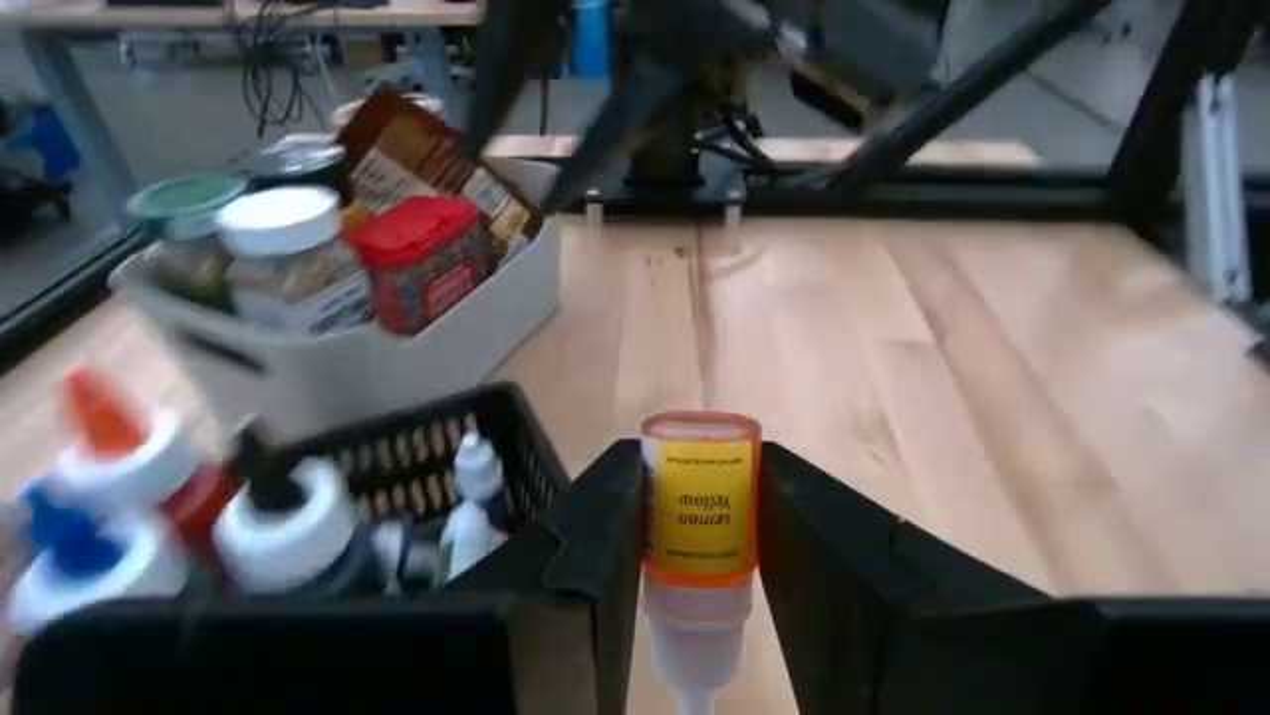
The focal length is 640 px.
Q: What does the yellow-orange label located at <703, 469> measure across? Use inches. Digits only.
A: 0.6
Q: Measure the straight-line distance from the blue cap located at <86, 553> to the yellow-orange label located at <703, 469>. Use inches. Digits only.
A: 5.6
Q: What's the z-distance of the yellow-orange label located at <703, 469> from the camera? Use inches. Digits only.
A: 3.6
